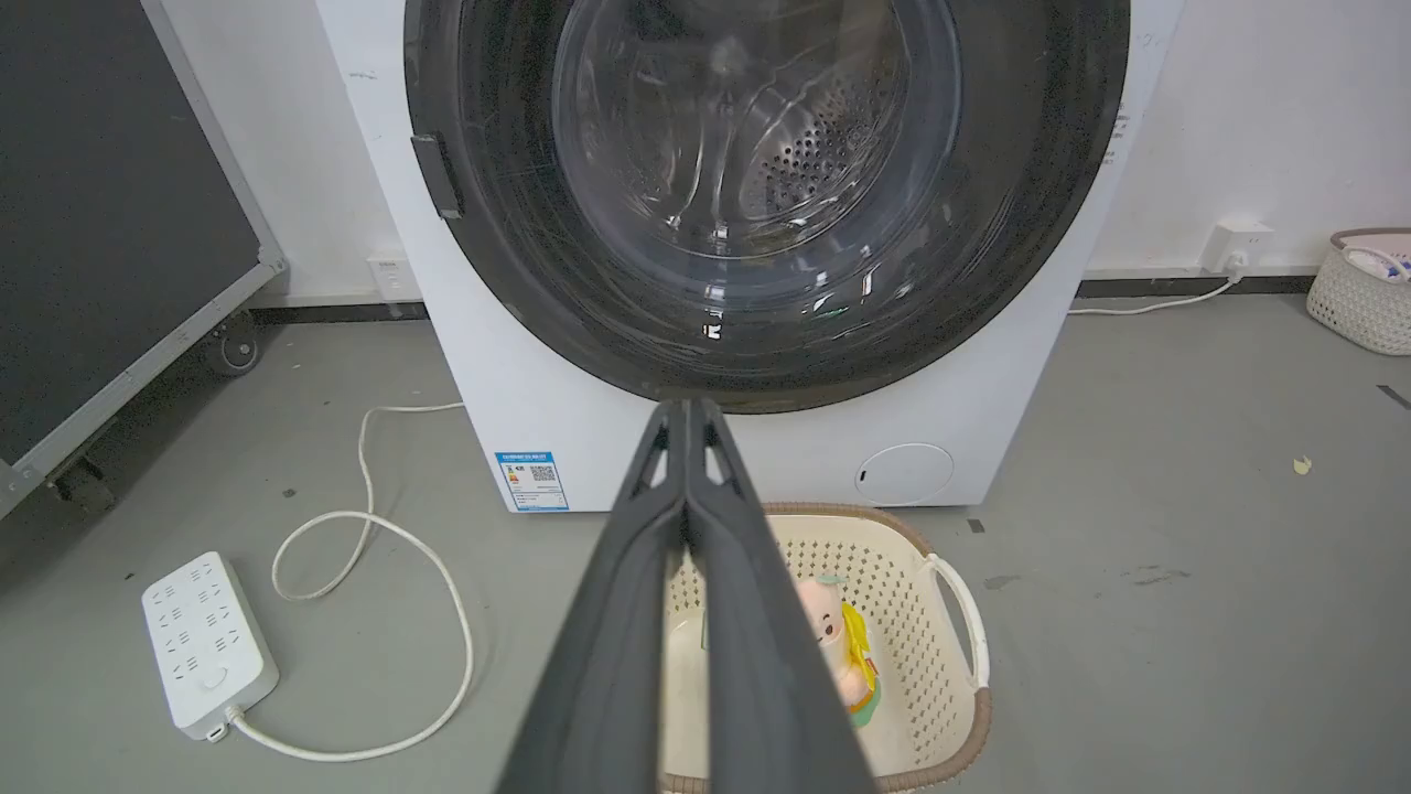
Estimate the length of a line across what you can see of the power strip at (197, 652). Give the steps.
Physical size: about 10.8 cm
Edges: (159, 670), (257, 626)
Size in the image = sqrt((257 - 159)^2 + (670 - 626)^2) = 107 px
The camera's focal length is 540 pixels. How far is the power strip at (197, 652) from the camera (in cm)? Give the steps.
Depth = focal length * physical size / size in the image = 540 * 10.8 / 107 = 54.5 cm
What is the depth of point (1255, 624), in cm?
56.1
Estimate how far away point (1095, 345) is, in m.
0.966
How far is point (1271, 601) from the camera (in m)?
0.579
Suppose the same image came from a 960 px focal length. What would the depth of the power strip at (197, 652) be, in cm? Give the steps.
Depth = focal length * physical size / size in the image = 960 * 10.8 / 107 = 96.9 cm
